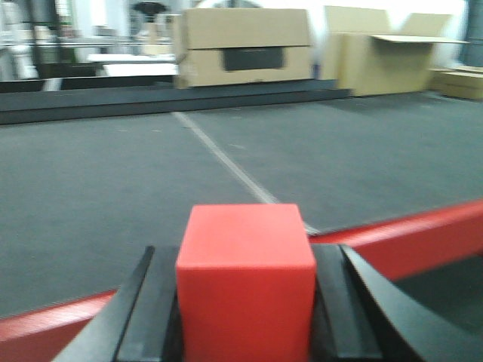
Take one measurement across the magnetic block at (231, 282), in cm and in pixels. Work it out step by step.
Real span ~ 3.3 cm
Edges: (176, 282), (315, 282)
Span in pixels = 315 - 176 = 139 px
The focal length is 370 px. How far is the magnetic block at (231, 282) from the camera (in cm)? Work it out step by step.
Distance from the camera = focal length * real span / span in pixels = 370 * 3.3 / 139 = 8.8 cm
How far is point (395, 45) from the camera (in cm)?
161.0
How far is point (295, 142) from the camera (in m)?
1.034
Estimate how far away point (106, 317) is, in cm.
8.2
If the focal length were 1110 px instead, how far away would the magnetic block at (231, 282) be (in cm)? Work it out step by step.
Distance from the camera = focal length * real span / span in pixels = 1110 * 3.3 / 139 = 26.4 cm
